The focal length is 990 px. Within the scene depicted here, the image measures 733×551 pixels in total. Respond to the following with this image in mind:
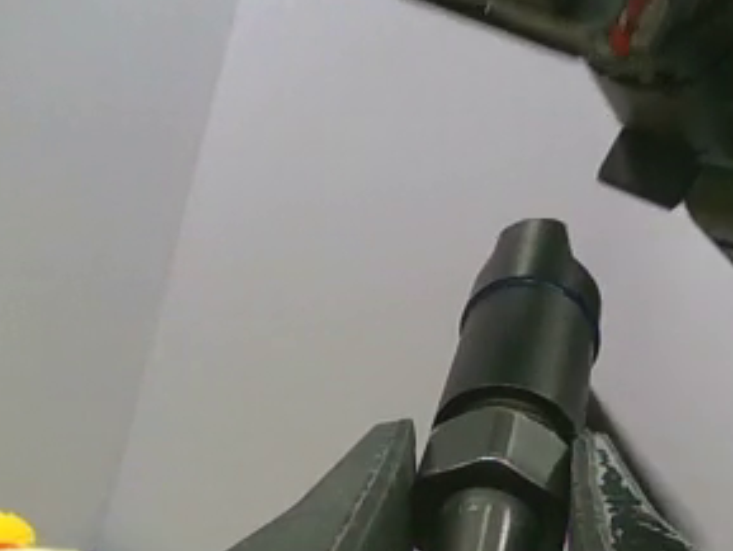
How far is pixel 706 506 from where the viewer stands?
0.812m

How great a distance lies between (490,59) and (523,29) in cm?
73.8

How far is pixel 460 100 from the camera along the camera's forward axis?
922 millimetres

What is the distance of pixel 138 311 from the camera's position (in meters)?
1.060

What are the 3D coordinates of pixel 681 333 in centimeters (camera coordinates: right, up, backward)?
(27.1, -5.0, -82.4)

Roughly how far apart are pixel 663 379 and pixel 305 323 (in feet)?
1.180

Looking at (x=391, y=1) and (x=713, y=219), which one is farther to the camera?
(x=391, y=1)

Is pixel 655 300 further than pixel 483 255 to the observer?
No

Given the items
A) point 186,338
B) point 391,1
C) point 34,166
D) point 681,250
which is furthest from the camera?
point 186,338

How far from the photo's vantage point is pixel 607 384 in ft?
2.805

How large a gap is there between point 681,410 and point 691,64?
25.20 inches

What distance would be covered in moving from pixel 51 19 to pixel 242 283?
306 millimetres

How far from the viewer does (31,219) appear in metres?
0.907

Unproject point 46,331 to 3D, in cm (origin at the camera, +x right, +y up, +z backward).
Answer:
(-28.4, -5.1, -95.8)

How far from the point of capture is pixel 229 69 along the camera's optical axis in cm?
104.6

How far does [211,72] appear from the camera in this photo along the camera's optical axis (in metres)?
1.051

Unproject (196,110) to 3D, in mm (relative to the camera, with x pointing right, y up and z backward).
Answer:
(-167, 167, -1049)

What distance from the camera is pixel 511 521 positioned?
130 mm

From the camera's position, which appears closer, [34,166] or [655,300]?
[655,300]

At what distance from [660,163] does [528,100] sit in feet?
2.039

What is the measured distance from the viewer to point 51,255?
939 mm

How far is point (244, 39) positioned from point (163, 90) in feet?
0.330

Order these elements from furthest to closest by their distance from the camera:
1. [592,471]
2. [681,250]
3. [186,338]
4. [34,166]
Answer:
[186,338]
[34,166]
[681,250]
[592,471]
